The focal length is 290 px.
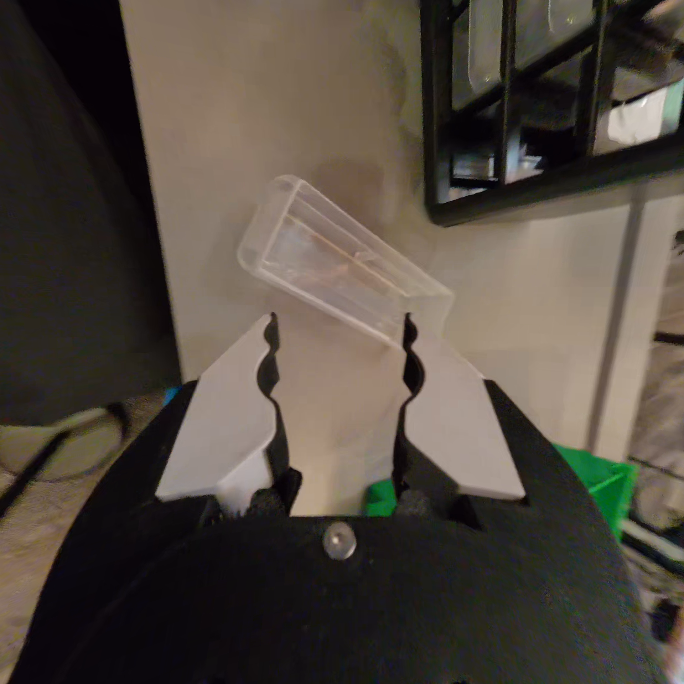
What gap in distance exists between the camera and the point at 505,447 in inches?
2.76

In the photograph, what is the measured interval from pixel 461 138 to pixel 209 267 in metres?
0.211

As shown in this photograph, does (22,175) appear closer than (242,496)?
No

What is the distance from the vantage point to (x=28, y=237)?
0.488 ft

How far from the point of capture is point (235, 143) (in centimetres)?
17.0

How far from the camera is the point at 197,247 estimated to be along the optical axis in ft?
0.563

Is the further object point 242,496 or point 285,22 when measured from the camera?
point 285,22

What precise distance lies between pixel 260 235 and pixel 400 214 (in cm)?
11.5

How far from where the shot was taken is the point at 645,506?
3.191 metres

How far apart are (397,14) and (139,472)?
30.4 centimetres

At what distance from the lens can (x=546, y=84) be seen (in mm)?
184

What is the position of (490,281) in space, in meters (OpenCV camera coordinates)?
(0.154, -0.062, 0.297)

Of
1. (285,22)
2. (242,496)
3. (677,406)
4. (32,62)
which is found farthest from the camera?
(677,406)

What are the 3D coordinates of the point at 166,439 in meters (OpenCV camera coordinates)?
(-0.043, 0.024, 0.071)

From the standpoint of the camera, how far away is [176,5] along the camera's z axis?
5.81 inches

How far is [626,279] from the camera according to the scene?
1.440 ft

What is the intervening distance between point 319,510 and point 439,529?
0.233 meters
